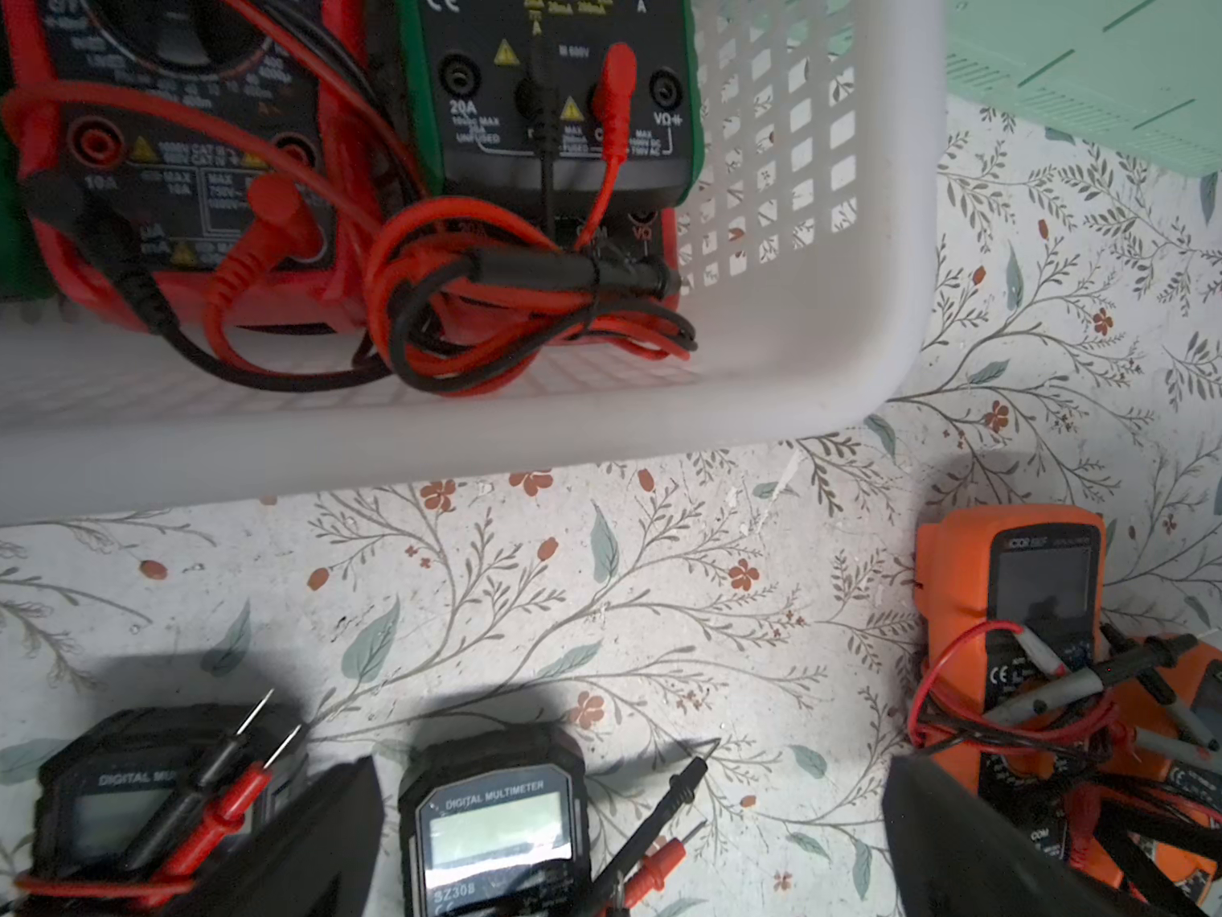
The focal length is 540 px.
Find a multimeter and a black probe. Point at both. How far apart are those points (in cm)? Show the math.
Multimeter: at (494, 795), depth: about 18.8 cm
Black probe: at (194, 792), depth: about 15.3 cm
Difference in the image plane: about 7.9 cm
Depth difference = 18.8 - 15.3 = 3.5 cm
Distance = sqrt(difference in the image plane^2 + depth difference^2) = sqrt(7.9^2 + 3.5^2) = 8.6 cm
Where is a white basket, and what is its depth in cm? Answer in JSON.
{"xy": [6, 437], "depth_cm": 8.6}
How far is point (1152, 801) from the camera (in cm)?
26.8
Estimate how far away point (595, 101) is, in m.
0.141
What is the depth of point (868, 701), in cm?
26.7
